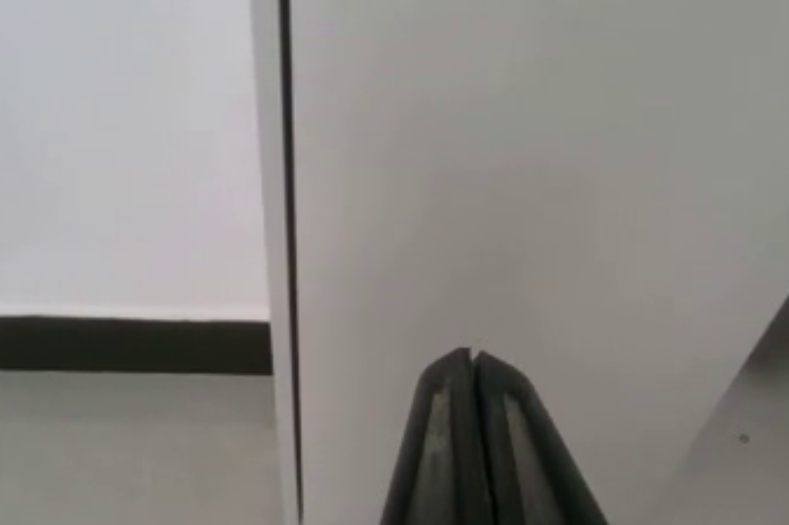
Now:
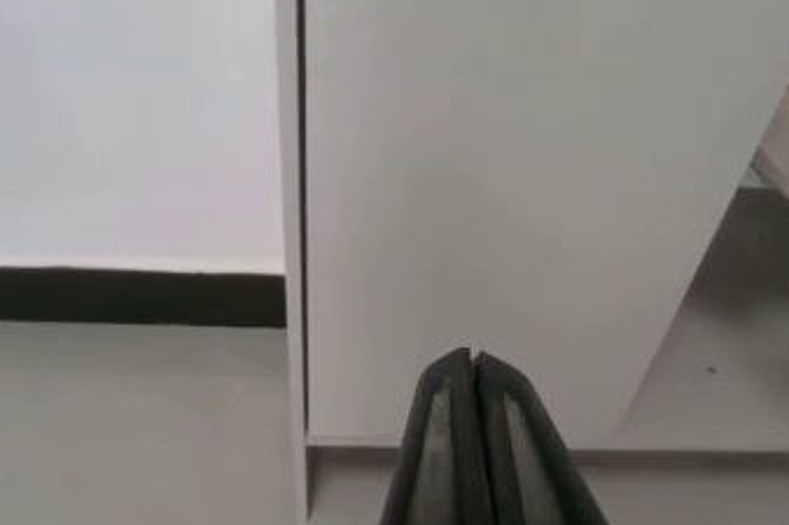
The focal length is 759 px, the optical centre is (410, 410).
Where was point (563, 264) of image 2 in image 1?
[590, 357]
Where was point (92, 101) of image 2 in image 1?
[60, 143]
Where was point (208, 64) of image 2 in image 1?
[189, 103]
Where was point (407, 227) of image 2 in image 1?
[409, 322]
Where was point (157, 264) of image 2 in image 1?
[138, 312]
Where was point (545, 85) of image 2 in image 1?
[576, 169]
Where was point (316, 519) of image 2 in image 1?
out of view
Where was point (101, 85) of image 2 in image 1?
[70, 125]
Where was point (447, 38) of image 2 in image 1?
[458, 119]
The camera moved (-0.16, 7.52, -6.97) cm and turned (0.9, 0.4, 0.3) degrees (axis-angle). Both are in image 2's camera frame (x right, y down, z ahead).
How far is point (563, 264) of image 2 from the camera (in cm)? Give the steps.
Same point in image 1: (590, 357)
Lens distortion: small
With the camera's turn undone = (590, 357) rotated by (-0.9, -0.4, -0.3) degrees = (584, 368)
Disparity in y = 368 − 264 = 104 px
Pixels from centre = 368 − 410 = -42 px
Depth = (focal length × move down − pixels from centre × move ahead) ÷ disparity = (759 × 7.52 − (-42) × (-6.97)) ÷ 104 = (5707.68 − 292.74) ÷ 104 = 5414.94 ÷ 104 = 52.1 cm
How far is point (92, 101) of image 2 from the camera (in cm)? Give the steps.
Same point in image 1: (60, 143)
Lens distortion: small
With the camera's turn undone = (60, 143) rotated by (-0.9, -0.4, -0.3) degrees = (54, 157)
Disparity in y = 157 − 101 = 56 px
Pixels from centre = 157 − 410 = -253 px
Depth = (focal length × move down − pixels from centre × move ahead) ÷ disparity = (759 × 7.52 − (-253) × (-6.97)) ÷ 56 = (5707.68 − 1763.41) ÷ 56 = 3944.27 ÷ 56 = 70.4 cm
